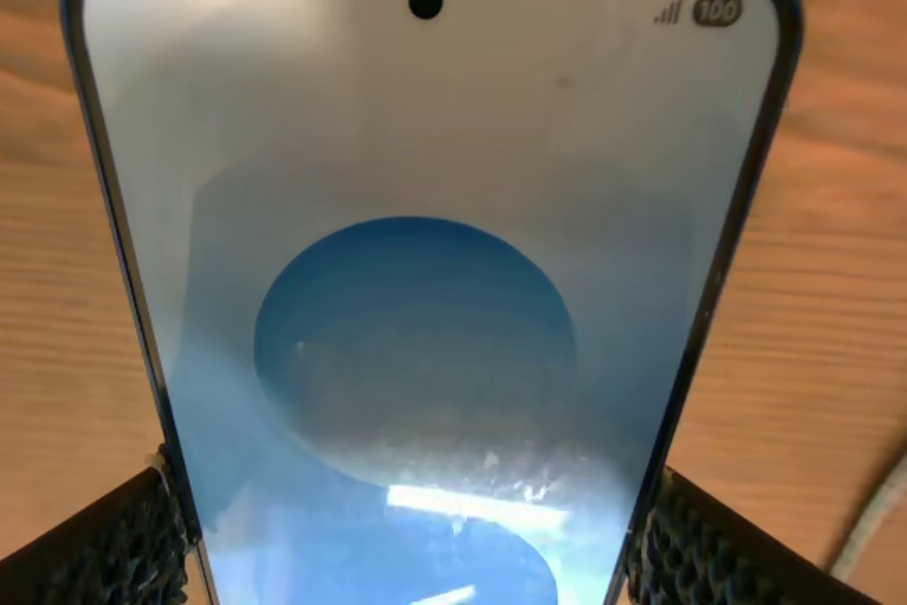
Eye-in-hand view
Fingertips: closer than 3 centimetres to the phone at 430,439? yes
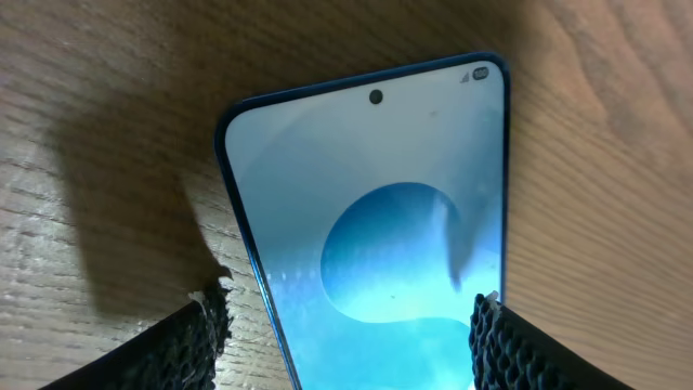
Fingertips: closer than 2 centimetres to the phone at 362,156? no
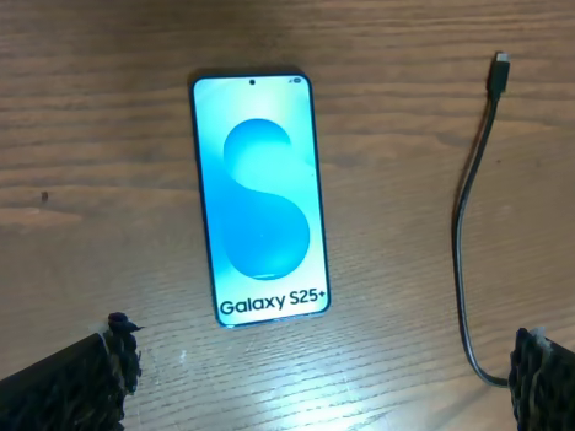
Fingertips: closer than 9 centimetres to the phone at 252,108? no
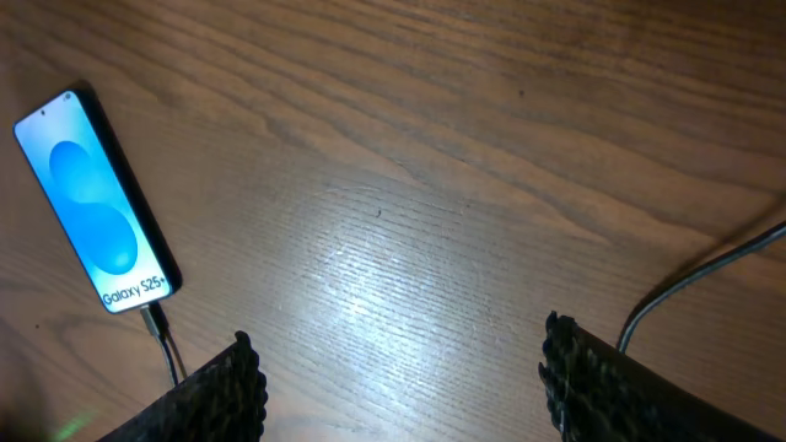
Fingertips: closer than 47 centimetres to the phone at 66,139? yes
